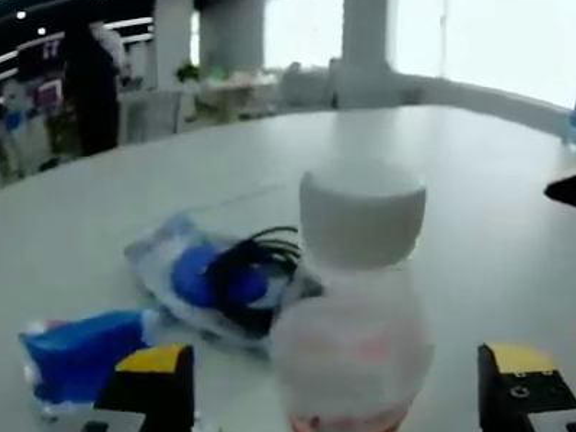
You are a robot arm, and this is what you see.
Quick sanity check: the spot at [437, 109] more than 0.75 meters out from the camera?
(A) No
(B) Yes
B
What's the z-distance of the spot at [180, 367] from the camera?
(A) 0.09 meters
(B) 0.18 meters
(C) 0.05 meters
A
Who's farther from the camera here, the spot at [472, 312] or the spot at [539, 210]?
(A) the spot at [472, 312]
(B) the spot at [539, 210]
B
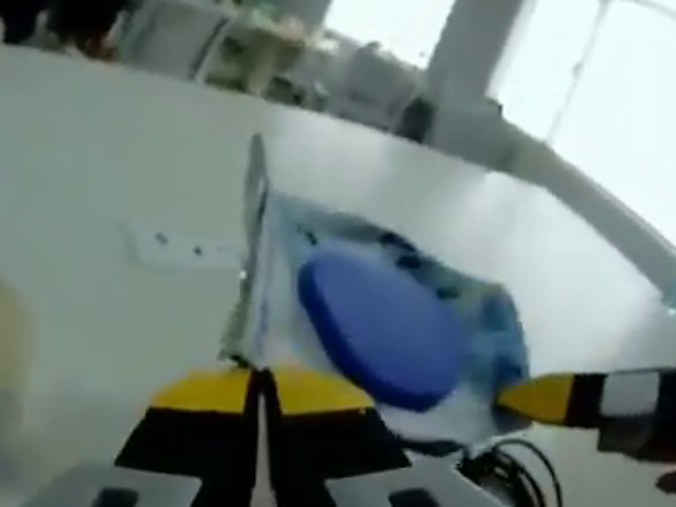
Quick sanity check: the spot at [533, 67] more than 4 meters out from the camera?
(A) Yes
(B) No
B
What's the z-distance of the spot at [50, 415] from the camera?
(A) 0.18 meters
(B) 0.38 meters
A
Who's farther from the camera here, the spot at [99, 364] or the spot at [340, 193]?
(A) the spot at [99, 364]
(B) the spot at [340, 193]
B
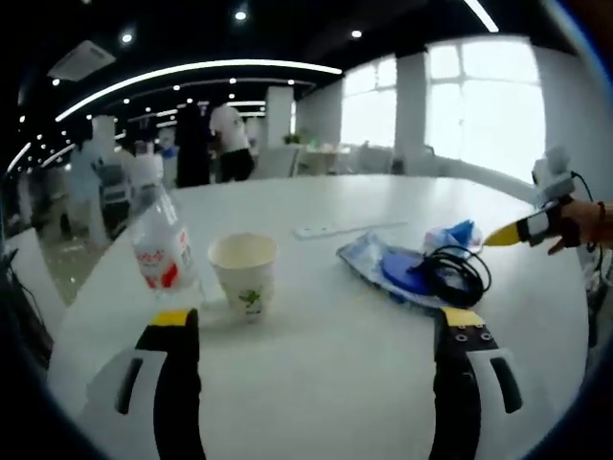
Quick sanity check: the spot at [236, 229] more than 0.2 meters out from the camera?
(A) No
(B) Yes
B
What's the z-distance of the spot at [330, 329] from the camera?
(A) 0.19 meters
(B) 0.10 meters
A
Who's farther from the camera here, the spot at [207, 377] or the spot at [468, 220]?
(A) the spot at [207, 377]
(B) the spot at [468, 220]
B
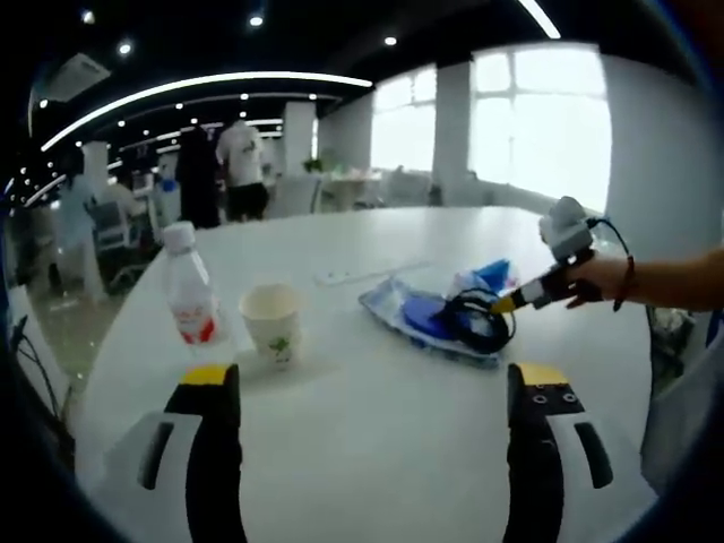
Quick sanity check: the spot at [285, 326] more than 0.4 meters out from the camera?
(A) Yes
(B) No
B
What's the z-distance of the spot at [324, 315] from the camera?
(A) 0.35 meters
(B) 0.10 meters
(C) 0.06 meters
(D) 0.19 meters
A
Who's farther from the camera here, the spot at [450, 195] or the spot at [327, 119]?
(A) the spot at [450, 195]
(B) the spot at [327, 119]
B
